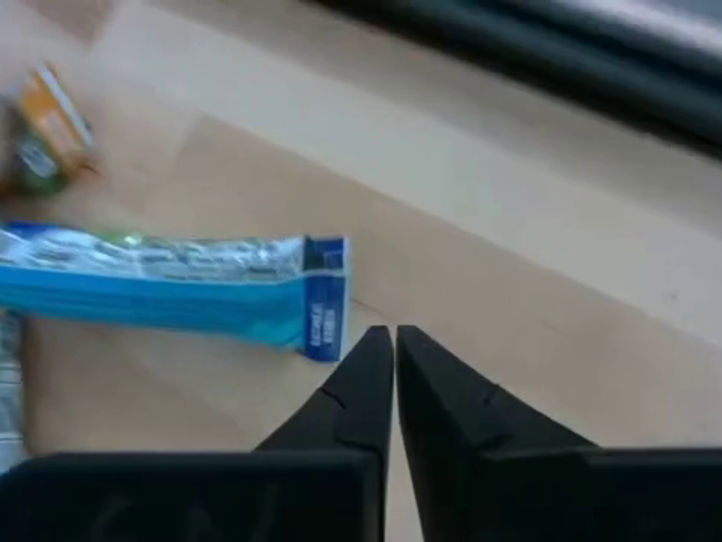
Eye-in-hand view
Q1. How far does the surface at (18, 285) sit from the blue bar at (148, 285)? [millimetres]
A1. 43

Q2. Which is at less depth: the surface at (339, 128) or the surface at (364, 398)?
A2. surface at (364, 398)

Q3. Give me the depth of the blue bar at (148, 285). [millimetres]
A3. 139

Q4. Check: the surface at (354, 380) nearer than 100 millimeters to camera? Return a boolean.
A4. True

